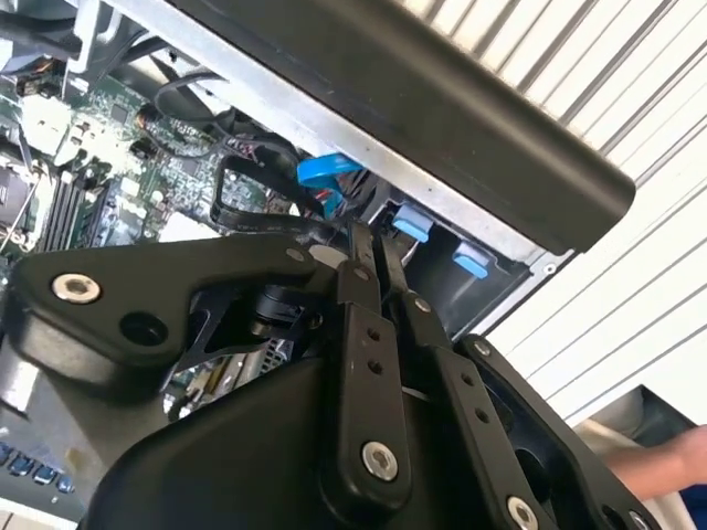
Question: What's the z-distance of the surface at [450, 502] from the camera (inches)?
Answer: 2.9

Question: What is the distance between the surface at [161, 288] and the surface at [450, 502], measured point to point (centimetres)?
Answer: 6.3

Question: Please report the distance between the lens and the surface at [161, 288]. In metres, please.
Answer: 0.080

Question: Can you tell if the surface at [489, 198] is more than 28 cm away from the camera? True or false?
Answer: false

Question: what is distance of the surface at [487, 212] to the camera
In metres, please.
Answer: 0.168

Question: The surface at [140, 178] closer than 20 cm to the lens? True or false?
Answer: false

